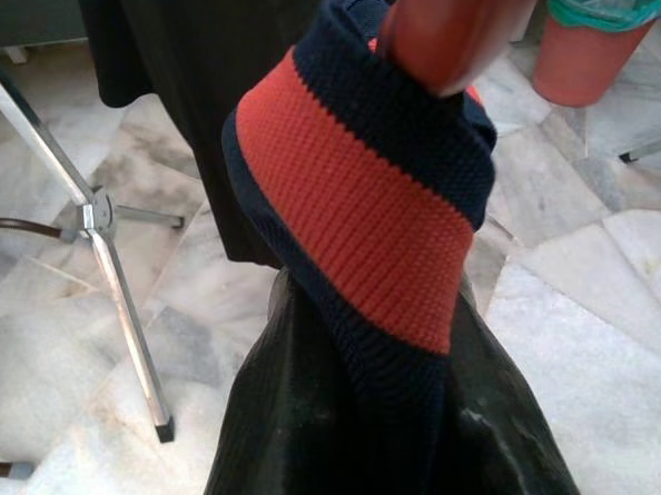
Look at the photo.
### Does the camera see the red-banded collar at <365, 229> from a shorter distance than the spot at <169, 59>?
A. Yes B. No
A.

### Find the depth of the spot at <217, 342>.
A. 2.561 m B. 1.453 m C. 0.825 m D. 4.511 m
C.

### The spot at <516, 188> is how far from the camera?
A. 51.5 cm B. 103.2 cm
B.

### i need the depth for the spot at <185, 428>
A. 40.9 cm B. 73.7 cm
B.

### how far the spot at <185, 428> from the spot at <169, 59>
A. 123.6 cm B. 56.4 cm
B.

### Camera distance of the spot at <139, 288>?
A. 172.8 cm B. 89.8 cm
B.

